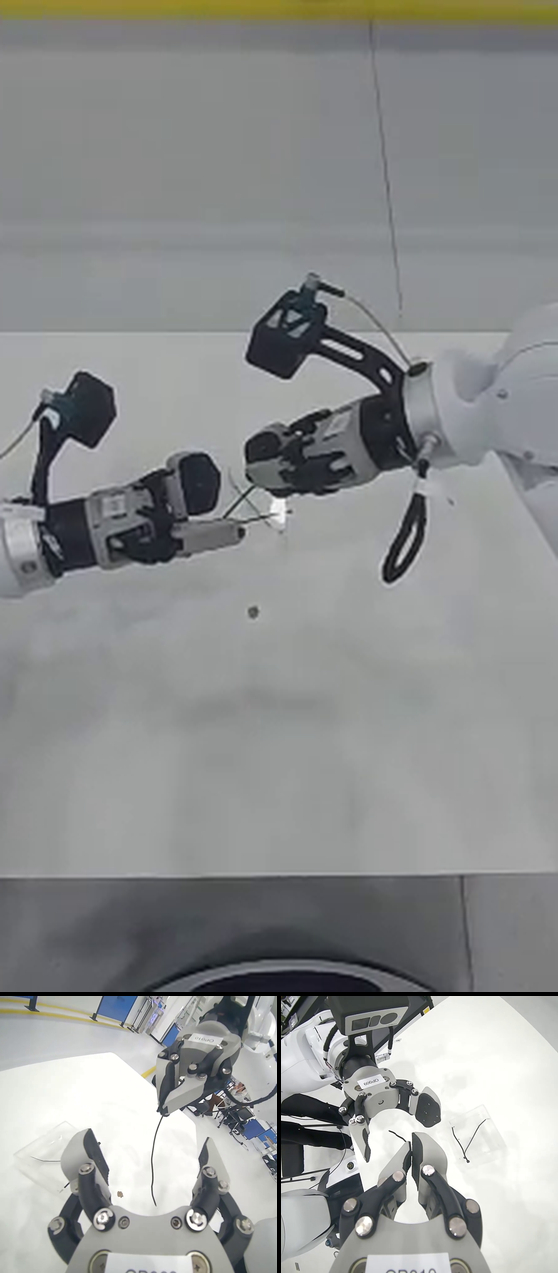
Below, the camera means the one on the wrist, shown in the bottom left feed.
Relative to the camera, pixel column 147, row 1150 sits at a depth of 36cm.
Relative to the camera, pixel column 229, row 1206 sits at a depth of 7cm.
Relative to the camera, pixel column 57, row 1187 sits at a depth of 20cm.
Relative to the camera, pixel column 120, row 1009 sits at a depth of 276cm.
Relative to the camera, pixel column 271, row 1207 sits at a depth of 211cm.
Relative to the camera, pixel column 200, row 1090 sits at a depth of 11cm.
